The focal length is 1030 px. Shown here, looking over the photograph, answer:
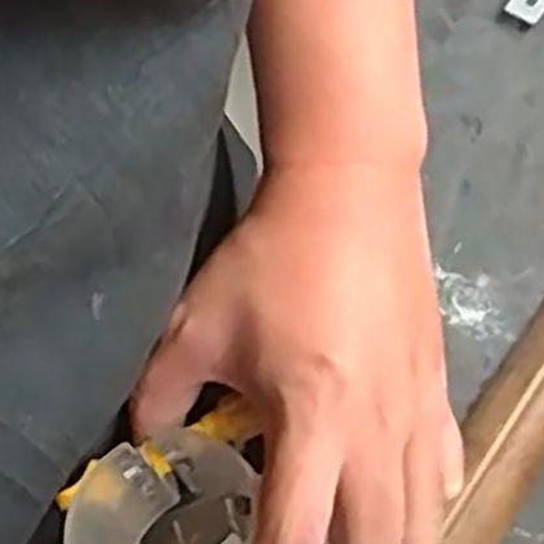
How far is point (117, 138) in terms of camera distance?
0.290 m

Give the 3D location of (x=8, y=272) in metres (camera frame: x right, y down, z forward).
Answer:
(-0.065, 0.000, 0.258)

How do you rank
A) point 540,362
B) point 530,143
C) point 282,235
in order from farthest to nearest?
point 530,143, point 540,362, point 282,235

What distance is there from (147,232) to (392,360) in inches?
4.07

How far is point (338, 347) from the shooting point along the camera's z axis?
0.351 m

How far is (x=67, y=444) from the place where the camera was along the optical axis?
0.922ft

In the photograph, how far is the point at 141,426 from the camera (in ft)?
1.260

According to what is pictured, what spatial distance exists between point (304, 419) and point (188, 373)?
0.186 ft

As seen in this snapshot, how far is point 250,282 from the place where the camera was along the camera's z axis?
1.202 feet

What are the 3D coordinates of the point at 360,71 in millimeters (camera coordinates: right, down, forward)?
(32, -73, 376)

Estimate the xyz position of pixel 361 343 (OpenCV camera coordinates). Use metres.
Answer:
(0.031, 0.025, 0.355)

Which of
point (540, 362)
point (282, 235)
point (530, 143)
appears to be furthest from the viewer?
point (530, 143)

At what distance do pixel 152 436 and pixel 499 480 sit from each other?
0.802ft

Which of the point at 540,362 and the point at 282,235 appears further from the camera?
the point at 540,362

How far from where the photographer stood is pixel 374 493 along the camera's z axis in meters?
0.348

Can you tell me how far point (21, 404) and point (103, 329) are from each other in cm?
4.3

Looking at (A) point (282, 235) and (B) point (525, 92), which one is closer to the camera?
(A) point (282, 235)

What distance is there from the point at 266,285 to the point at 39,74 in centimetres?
12.4

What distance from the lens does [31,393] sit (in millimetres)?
270

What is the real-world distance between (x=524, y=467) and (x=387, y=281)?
0.232m

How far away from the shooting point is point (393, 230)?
38.2 cm

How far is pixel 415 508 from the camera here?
0.357m
